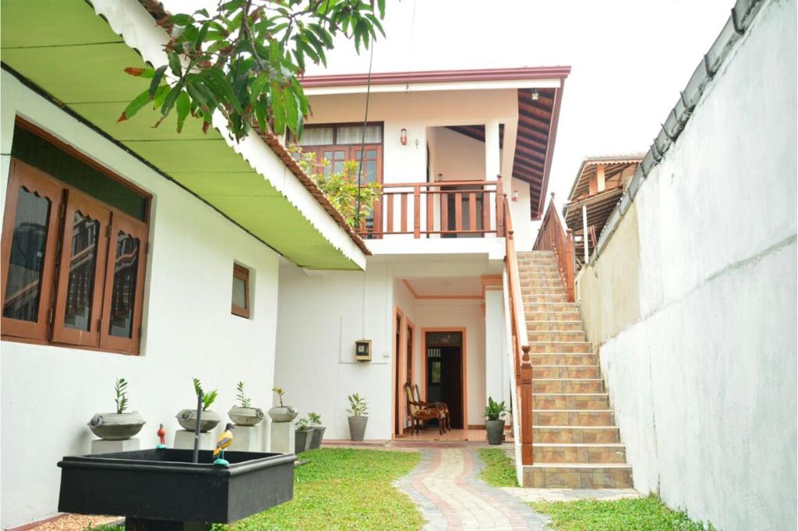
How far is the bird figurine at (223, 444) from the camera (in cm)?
269.7
